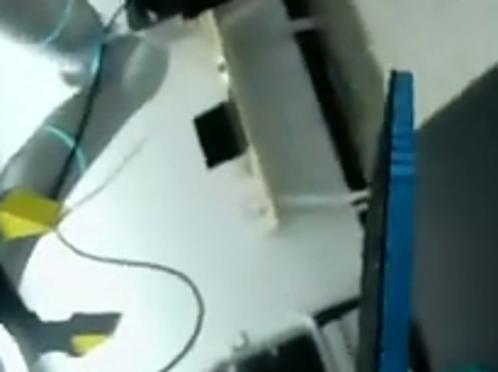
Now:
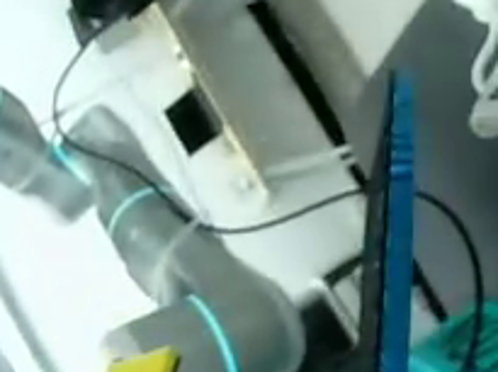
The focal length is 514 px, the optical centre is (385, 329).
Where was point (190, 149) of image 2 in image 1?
[211, 162]
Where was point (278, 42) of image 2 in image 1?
[318, 76]
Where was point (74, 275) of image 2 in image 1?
[73, 260]
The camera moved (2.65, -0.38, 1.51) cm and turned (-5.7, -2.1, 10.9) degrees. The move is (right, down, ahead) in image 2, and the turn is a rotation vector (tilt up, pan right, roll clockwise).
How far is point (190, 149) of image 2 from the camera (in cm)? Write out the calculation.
In image 1: (211, 162)
Lens distortion: too large to triangulate
Depth ≈ 265.2 cm
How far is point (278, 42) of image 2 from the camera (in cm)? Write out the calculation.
In image 1: (318, 76)
Lens distortion: too large to triangulate
Depth ≈ 295.6 cm
